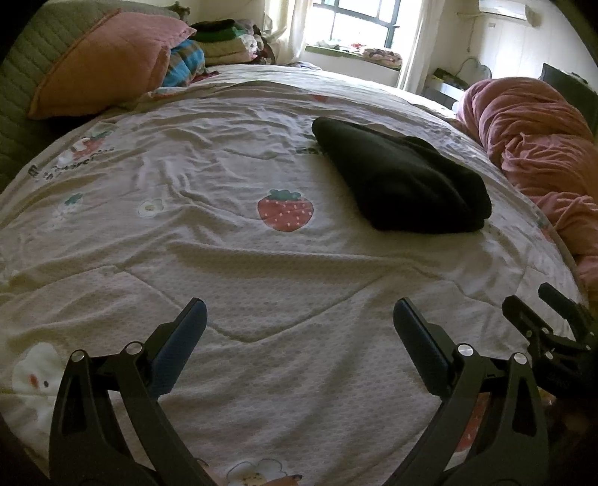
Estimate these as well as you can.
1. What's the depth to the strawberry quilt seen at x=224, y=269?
Relative to the camera, the strawberry quilt seen at x=224, y=269 sits at a depth of 16.4 cm.
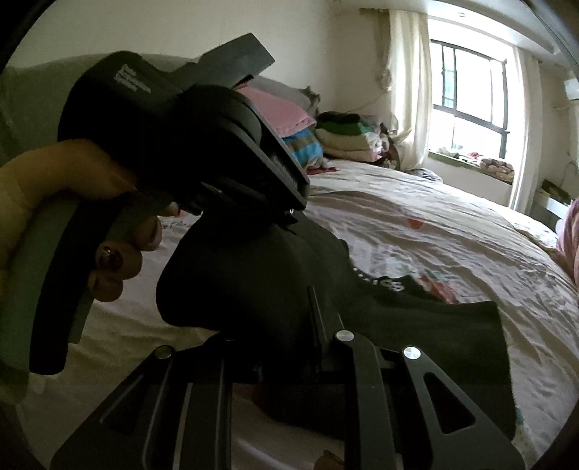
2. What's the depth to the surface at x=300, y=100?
Relative to the camera, the surface at x=300, y=100 sits at a depth of 149.0 cm.
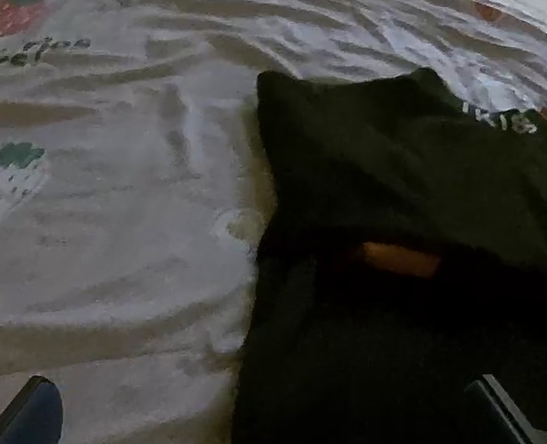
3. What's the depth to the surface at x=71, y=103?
Relative to the camera, the surface at x=71, y=103 sits at a depth of 31.6 cm.
